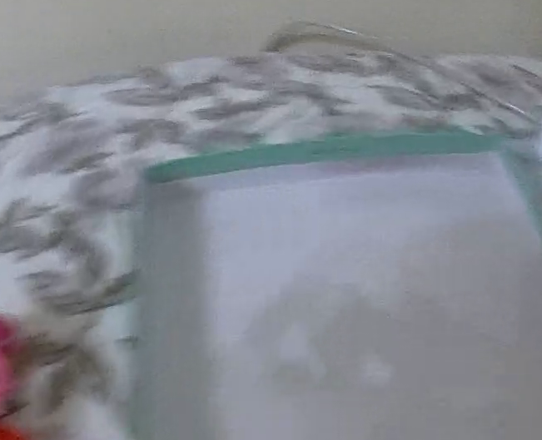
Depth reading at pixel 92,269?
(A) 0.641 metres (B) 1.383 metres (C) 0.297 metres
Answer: C
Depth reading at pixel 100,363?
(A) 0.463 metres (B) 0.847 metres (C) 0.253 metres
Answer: C
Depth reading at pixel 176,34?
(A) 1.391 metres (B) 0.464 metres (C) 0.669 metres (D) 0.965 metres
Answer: B
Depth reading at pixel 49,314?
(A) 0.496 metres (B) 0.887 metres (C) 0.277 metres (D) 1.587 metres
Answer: C
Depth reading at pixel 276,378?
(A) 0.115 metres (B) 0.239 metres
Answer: B
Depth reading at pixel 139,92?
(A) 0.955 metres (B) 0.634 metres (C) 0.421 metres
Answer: C
